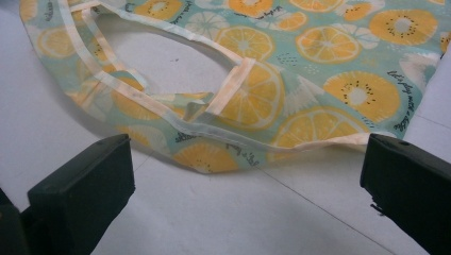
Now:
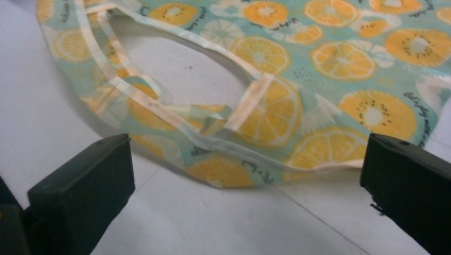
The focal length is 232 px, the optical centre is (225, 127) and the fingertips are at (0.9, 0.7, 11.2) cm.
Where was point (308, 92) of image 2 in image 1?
[291, 75]
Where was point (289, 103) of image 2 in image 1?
[272, 86]
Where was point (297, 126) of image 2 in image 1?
[280, 108]
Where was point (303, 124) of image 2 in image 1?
[286, 106]
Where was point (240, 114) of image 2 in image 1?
[222, 98]
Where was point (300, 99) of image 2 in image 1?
[282, 81]
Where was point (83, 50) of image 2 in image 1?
[67, 47]
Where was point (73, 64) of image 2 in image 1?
[58, 61]
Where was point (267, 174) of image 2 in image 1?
[252, 156]
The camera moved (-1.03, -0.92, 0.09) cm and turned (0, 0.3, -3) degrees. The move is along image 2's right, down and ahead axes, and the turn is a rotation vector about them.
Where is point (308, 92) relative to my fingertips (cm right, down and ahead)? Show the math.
Match in image 1: (291, 75)
Lens distortion: small
Corrected for the turn = (291, 75) rotated by (0, -0.3, 3) degrees = (292, 79)
Shift in x = 292 − 308 = -16 px
Pixels from centre = 292 − 225 = 67 px
Depth = (focal length × move right − pixels from centre × move ahead) ÷ shift = (232 × (-1.03) − 67 × 0.09) ÷ (-16) = (-238.96 − 6.03) ÷ (-16) = -244.99 ÷ (-16) = 15.3 cm
Right of the camera = (x − centre x) × depth ÷ focal length = (308 − 225) × 15.3 ÷ 232 = 5.5 cm
Down from the camera = (y − centre y) × depth ÷ focal length = (92 − 127) × 15.3 ÷ 232 = -2.3 cm
Offset = (right, down, depth) − fingertips = (5.5, -2.3, 15.3) − (0.9, 0.7, 11.2) = (4.6, -3.0, 4.1) cm
Between the fingers? no
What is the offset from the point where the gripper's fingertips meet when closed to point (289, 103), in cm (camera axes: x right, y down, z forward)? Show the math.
Match in image 1: (272, 86)
Lens distortion: small
Corrected for the turn = (272, 86) rotated by (0, -0.3, 3) degrees = (273, 89)
Shift in x = 273 − 289 = -16 px
Pixels from centre = 273 − 225 = 48 px
Depth = (focal length × move right − pixels from centre × move ahead) ÷ shift = (232 × (-1.03) − 48 × 0.09) ÷ (-16) = (-238.96 − 4.32) ÷ (-16) = -243.28 ÷ (-16) = 15.2 cm
Right of the camera = (x − centre x) × depth ÷ focal length = (289 − 225) × 15.2 ÷ 232 = 4.2 cm
Down from the camera = (y − centre y) × depth ÷ focal length = (103 − 127) × 15.2 ÷ 232 = -1.6 cm
Offset = (right, down, depth) − fingertips = (4.2, -1.6, 15.2) − (0.9, 0.7, 11.2) = (3.3, -2.3, 4.0) cm
Between the fingers? no
